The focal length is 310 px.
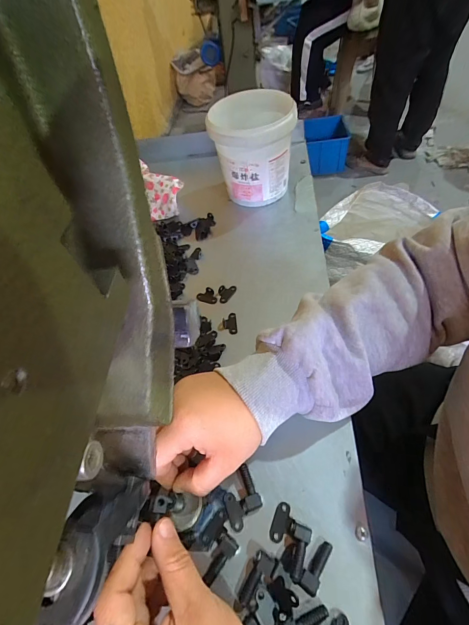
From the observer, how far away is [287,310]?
383mm

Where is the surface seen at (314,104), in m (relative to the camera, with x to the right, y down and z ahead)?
(0.611, -1.587, 2.385)

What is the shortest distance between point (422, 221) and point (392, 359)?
756 mm

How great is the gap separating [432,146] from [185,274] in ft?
7.057

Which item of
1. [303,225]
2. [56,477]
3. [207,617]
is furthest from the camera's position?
[303,225]

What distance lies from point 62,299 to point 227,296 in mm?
329

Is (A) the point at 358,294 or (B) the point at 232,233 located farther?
(B) the point at 232,233

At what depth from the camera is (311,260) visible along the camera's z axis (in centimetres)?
42.2

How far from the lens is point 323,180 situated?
187.3cm

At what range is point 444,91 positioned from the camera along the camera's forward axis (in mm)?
1663

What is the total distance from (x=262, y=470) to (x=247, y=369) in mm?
98

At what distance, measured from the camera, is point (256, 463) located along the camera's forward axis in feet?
0.936

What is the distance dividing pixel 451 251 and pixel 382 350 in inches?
3.96

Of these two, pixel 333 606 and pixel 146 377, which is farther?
pixel 333 606

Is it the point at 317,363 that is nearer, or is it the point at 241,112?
the point at 317,363

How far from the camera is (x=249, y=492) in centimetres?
26.6

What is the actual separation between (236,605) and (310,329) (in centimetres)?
21.6

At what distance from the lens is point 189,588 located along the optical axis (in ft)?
0.618

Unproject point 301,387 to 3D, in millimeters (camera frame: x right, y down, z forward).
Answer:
(55, 62, 257)

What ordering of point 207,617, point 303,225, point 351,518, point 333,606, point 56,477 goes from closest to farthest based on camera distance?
point 56,477 → point 207,617 → point 333,606 → point 351,518 → point 303,225

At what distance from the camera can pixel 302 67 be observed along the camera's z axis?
70.97 inches

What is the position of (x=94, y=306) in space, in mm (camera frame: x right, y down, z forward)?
(-41, -2, 92)

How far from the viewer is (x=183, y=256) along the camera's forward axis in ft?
1.497
